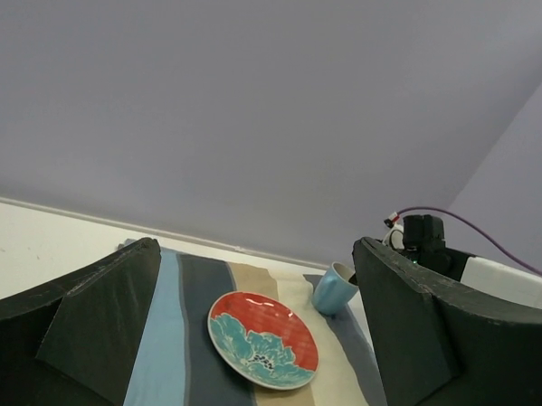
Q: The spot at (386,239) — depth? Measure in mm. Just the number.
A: 775
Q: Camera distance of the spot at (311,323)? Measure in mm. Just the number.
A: 750
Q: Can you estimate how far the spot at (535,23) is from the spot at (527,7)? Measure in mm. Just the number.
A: 51
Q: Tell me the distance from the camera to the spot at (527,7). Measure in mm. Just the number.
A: 780
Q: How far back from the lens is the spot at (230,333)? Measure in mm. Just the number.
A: 619
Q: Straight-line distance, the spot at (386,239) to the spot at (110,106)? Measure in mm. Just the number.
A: 623
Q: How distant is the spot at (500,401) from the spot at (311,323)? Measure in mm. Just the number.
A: 724
